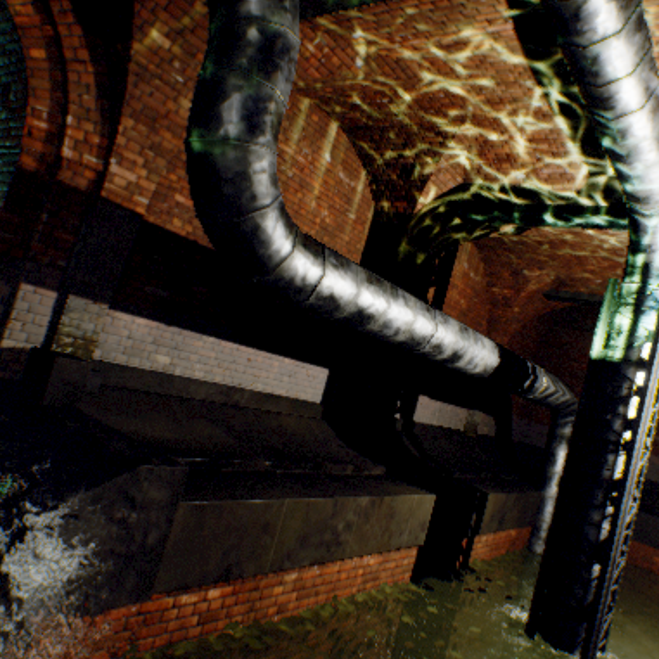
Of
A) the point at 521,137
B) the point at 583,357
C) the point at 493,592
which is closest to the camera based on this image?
the point at 521,137

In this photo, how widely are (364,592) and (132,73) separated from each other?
6151 millimetres

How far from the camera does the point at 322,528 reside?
5.69 meters

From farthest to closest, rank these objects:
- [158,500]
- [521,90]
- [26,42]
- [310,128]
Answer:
[310,128] > [521,90] > [26,42] > [158,500]

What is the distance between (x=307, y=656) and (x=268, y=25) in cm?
597

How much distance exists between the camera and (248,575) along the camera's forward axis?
4967 mm

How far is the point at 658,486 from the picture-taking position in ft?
47.4

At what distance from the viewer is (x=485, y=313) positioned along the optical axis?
13.1 metres

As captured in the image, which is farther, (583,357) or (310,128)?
(583,357)

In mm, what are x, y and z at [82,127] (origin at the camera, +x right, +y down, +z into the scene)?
(-2334, -1931, 5408)

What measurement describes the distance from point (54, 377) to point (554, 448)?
31.5ft

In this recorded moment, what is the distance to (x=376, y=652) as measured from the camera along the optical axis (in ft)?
23.4

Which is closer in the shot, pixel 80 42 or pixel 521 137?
pixel 80 42

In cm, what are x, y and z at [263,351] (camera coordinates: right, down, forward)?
(-90, 31, 785)

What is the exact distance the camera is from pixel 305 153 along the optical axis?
7.80m

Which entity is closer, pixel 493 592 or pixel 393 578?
pixel 393 578

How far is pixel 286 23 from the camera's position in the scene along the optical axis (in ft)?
12.2

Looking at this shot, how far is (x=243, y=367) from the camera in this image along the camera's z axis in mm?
7615

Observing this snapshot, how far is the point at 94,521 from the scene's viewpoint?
3733 mm

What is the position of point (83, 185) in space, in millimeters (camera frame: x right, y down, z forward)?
(-2370, -1403, 5538)

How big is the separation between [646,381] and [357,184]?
5.03 metres

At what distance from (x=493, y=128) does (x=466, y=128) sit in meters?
0.37

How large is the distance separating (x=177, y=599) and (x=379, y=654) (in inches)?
153
